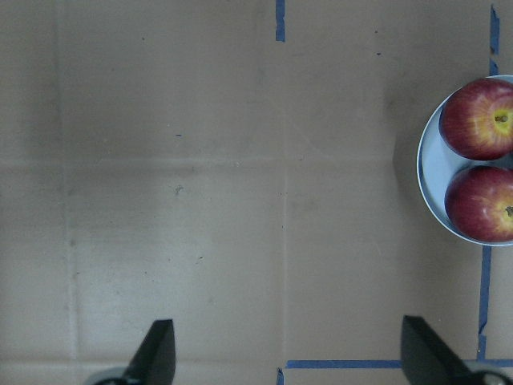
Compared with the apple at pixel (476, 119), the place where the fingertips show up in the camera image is lower.
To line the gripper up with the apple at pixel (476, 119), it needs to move 189 mm to the right.
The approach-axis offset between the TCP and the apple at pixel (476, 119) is 192 mm.
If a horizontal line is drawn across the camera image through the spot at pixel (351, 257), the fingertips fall below it.
